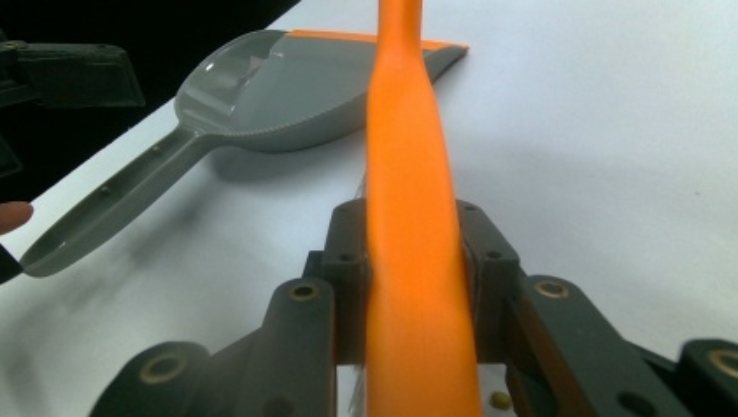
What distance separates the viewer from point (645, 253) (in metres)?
0.130

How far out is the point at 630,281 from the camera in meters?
0.126

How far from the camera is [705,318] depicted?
113mm

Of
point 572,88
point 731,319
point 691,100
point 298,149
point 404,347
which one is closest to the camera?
point 404,347

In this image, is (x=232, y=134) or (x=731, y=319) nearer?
(x=731, y=319)

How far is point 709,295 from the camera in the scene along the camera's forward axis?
11.6 cm

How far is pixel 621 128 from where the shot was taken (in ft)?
0.543

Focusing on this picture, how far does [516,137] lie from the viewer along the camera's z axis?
0.182m

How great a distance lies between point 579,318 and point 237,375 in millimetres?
55

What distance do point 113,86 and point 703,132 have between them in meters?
0.239

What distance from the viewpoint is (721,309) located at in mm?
113

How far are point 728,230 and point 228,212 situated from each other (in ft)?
0.716

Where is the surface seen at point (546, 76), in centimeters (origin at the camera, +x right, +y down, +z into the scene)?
(9.5, -7.1, 20.3)

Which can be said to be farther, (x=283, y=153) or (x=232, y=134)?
(x=283, y=153)

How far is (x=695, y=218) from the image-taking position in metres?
0.132

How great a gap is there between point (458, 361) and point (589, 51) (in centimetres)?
20.3

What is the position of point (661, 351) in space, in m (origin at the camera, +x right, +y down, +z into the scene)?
(0.086, 0.042, 0.111)

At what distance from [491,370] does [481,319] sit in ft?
0.122

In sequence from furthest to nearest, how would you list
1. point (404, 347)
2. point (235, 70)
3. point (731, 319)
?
point (235, 70), point (731, 319), point (404, 347)

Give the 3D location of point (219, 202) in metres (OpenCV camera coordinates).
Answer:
(-0.088, -0.004, 0.224)

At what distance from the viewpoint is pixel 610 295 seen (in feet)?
0.410

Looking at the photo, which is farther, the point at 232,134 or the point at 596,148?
the point at 232,134

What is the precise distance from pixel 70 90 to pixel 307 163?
11.1cm
